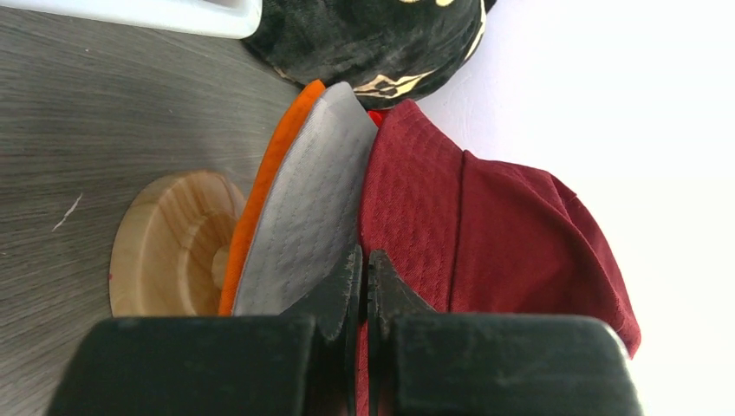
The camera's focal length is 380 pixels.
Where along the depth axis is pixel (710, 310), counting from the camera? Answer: 79.6 cm
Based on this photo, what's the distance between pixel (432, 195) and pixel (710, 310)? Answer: 95.4 cm
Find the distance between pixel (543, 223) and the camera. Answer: 19.3 cm
